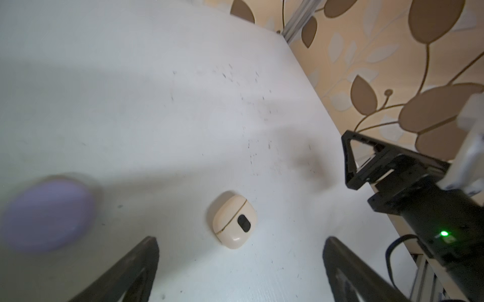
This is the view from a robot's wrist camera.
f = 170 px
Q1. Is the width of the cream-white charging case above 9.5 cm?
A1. no

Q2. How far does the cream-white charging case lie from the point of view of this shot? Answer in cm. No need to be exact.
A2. about 19 cm

